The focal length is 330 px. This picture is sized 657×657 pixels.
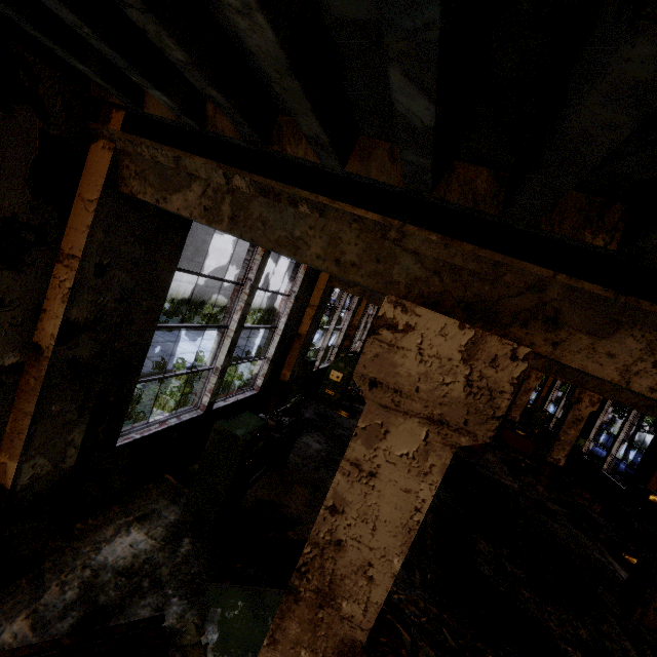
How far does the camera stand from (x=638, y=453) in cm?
3616

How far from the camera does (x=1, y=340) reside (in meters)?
2.54

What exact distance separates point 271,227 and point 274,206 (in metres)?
0.13

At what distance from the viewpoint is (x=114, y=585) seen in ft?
11.7

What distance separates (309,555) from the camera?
2.06 meters

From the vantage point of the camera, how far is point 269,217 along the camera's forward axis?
2205mm

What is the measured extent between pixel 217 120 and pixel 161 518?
499 centimetres

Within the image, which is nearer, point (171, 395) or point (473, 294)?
point (473, 294)

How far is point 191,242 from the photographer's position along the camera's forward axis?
57.9ft

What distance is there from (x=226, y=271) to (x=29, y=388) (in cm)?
1958

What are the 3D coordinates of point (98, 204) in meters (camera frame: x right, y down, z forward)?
(-1.80, -0.96, 2.56)

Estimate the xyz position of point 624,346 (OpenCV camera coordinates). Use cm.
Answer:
(149, 9, 166)

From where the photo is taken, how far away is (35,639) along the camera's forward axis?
115 inches

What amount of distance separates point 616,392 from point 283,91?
27.4ft

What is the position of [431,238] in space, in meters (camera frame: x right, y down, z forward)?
(0.57, -0.49, 1.80)

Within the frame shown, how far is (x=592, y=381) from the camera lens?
6.76 meters

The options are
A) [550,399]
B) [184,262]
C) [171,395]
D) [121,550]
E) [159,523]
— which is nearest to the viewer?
[121,550]

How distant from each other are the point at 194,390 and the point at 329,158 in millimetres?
8509

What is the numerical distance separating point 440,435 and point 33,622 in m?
4.12

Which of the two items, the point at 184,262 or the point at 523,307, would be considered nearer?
the point at 523,307

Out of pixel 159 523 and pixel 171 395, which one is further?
pixel 171 395

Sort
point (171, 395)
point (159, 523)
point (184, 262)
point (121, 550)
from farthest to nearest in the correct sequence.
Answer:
point (184, 262), point (171, 395), point (159, 523), point (121, 550)

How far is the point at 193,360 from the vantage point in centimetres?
1095
